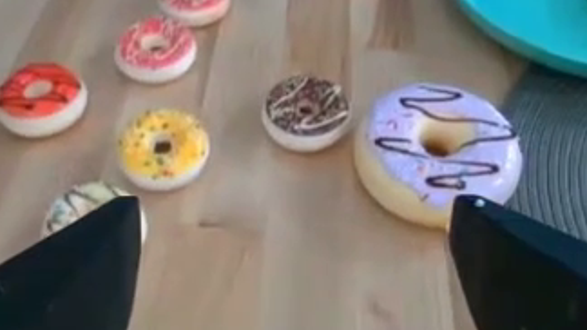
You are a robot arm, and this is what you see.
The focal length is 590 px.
With respect to the yellow donut at 162,138, is the lilac donut at 435,145 on the right or the left as seen in the photo? right
Is the yellow donut at 162,138 narrow enough for gripper fingers that max out at 100 mm? yes
